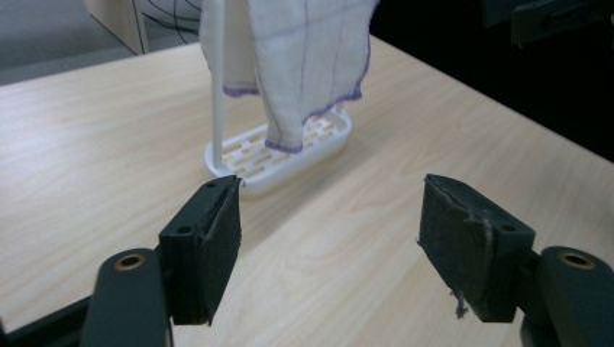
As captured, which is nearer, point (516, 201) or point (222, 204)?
point (222, 204)

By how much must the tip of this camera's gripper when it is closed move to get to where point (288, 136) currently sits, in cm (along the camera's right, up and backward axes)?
(-2.3, 3.4, -11.2)

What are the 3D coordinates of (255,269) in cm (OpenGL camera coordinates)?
(-3.8, -7.2, -23.5)

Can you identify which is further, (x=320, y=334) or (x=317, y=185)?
(x=317, y=185)

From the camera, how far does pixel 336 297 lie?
0.232 meters

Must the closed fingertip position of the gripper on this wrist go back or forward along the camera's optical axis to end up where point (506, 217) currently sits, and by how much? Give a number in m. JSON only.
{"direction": "back", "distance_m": 0.042}

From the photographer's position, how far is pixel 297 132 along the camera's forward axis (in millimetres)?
225

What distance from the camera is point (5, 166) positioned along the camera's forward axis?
25.6cm

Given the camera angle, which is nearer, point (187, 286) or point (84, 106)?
point (187, 286)

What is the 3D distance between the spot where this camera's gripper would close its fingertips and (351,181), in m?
0.206

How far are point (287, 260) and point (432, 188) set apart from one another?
0.173 meters

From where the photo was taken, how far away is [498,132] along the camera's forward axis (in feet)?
1.422

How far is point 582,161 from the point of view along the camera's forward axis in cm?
41.9

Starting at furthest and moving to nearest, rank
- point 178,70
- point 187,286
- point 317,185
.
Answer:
point 178,70 > point 317,185 > point 187,286

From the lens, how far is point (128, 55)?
1.495m

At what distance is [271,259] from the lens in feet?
0.798

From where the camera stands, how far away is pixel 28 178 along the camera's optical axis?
252mm

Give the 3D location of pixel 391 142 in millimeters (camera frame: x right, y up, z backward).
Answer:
(100, 37, -373)

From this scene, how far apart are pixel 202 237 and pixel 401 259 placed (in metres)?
0.228

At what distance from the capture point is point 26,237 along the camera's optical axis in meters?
0.220

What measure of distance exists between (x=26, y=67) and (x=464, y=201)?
176.7 centimetres

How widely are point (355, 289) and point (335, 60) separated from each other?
17.7cm

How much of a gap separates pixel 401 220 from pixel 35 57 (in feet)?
5.696

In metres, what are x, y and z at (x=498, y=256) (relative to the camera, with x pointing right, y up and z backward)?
(0.041, -0.018, -0.067)

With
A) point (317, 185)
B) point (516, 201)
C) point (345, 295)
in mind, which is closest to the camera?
point (345, 295)

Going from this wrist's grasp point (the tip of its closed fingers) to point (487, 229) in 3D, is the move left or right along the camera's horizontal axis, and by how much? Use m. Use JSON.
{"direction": "right", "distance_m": 0.030}

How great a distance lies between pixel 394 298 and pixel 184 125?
0.260m
